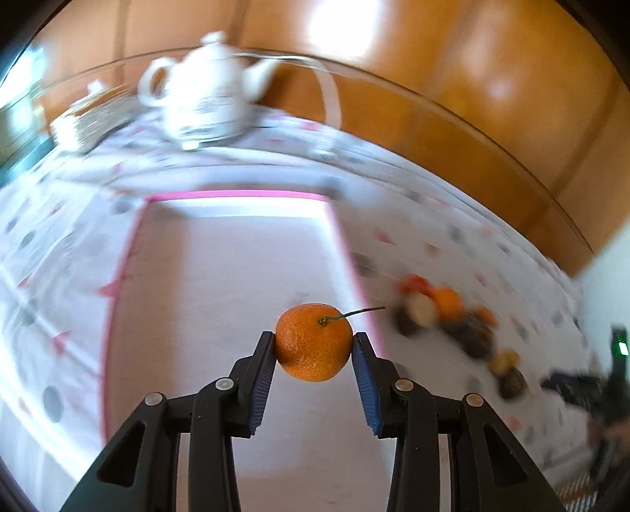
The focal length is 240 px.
A string stretched from the spot at pixel (327, 329) to the spot at pixel (143, 364) would measure 13.9 centimeters.
The vector from the spot at pixel (316, 203) to the spot at pixel (441, 199) has a length of 27.8 centimeters.
The depth of the spot at pixel (143, 364) is 13.4 centimeters.
In this image, the depth of the spot at pixel (299, 293) is roughly 20.5 centimeters.
Checking the spot at pixel (441, 199) against the spot at pixel (327, 329), the farther from the camera turns out to be the spot at pixel (441, 199).
Judging by eye, the spot at pixel (440, 232) is 33.6 centimeters from the camera.
